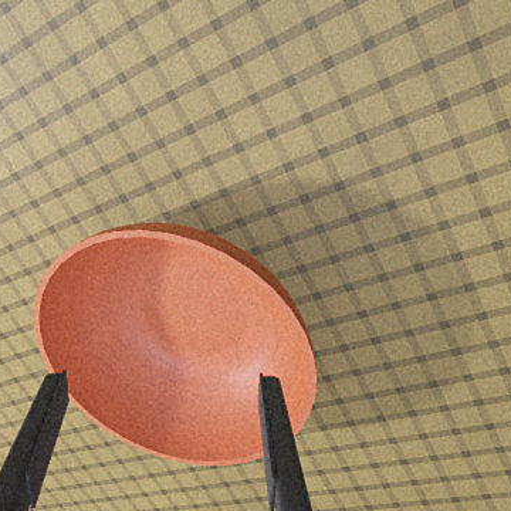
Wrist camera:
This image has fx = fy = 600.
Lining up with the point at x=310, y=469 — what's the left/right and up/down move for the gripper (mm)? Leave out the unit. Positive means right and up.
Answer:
(+68, -160)
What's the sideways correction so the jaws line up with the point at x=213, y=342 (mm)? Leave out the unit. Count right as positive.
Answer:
+14
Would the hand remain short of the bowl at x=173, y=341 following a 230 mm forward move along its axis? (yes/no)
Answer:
no
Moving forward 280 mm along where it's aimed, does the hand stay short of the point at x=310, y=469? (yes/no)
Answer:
no
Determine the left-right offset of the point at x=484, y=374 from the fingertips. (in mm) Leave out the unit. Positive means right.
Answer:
+135
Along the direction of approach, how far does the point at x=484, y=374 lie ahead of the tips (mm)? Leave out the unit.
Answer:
103
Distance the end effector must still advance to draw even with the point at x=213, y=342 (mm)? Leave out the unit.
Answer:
135
